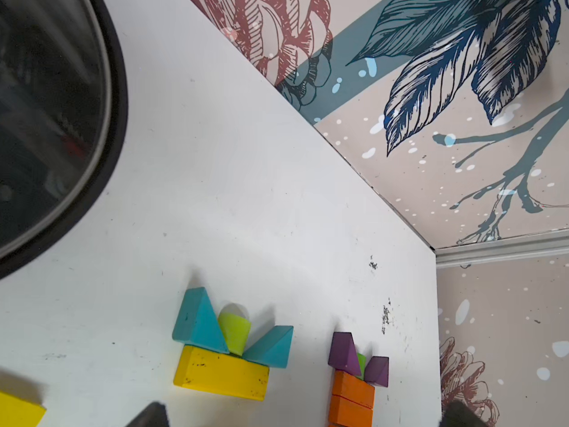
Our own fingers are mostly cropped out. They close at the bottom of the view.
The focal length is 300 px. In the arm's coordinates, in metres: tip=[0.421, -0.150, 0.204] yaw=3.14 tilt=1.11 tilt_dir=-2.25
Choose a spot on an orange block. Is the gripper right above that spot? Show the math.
Orange block: pixel (349, 386)
Going straight down, the gripper lands at: (90, 376)
Error right in the picture ≈ 0.302 m
Error up in the picture ≈ -0.033 m
Picture right, in the arm's axes = (cos(yaw), sin(yaw)) = (cos(3.14), sin(3.14)) = (-1.000, 0.002)
Picture up, in the arm's axes = (-sin(yaw), cos(yaw)) = (-0.002, -1.000)
Move = error right * picture right + error up * picture up = 0.302 * (-1.000, 0.002) + (-0.033) * (-0.002, -1.000) = (-0.302, 0.034) m
Target = tip + move = (0.421, -0.150) + (-0.302, 0.034) = (0.119, -0.116) m
Length of the move = sqrt((-0.302)^2 + 0.034^2) = 0.304 m
Lined up (within 0.02 m)? 0.304 >= 0.02, so no
